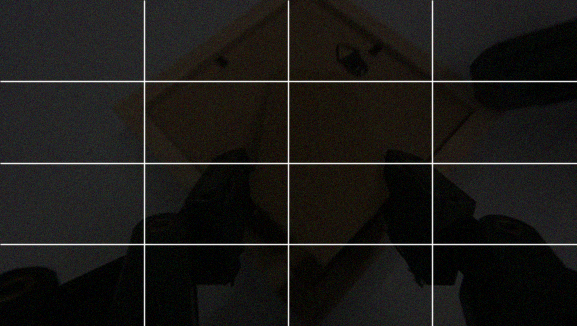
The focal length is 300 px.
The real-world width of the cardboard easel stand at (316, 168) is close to 1.6 inches.
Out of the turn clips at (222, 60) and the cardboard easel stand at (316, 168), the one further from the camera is the turn clips.
